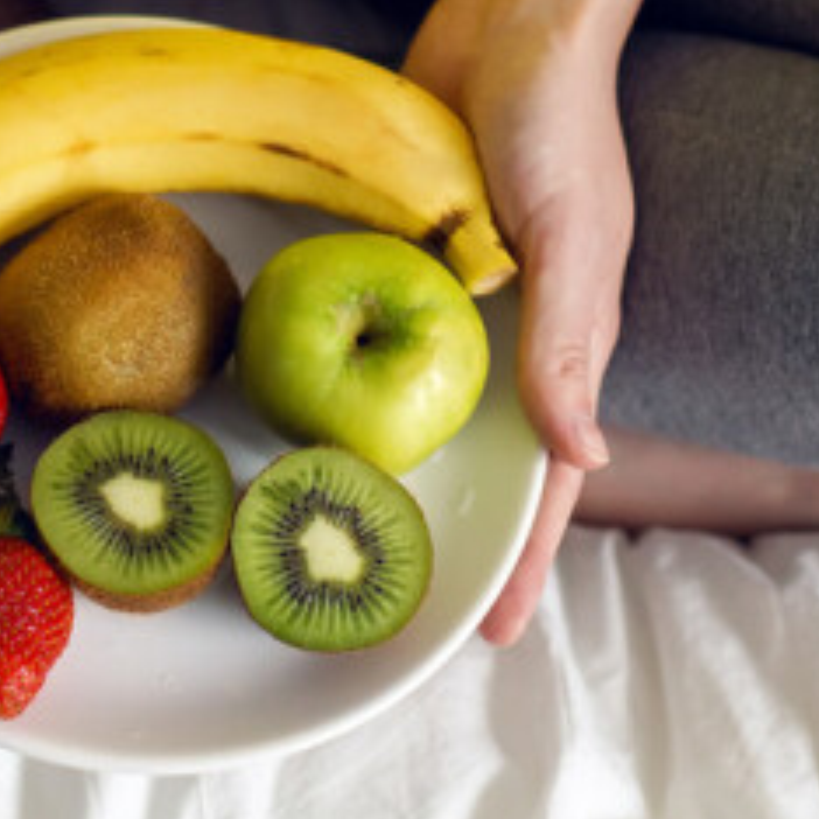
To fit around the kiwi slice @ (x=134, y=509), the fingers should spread 0.052 m.
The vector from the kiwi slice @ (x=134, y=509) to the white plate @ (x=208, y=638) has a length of 0.042 m.
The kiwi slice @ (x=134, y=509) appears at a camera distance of 0.607 m.
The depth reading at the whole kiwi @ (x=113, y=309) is 0.618 m.
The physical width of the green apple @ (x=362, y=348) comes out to 0.067 m.
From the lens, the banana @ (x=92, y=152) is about 0.657 m away.
